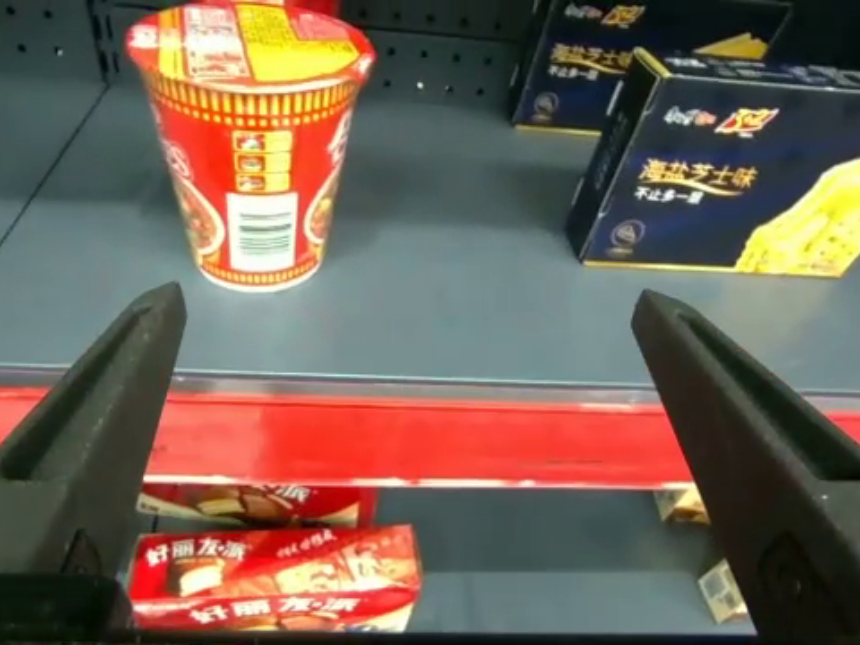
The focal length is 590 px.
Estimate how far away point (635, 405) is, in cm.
25.7
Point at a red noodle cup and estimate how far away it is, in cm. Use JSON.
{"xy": [253, 68], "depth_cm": 21.9}
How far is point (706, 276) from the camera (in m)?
0.33
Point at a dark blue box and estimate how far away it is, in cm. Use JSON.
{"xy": [576, 63], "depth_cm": 43.9}
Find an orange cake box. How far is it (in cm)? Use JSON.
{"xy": [328, 579], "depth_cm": 48.2}
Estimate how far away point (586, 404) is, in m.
0.26
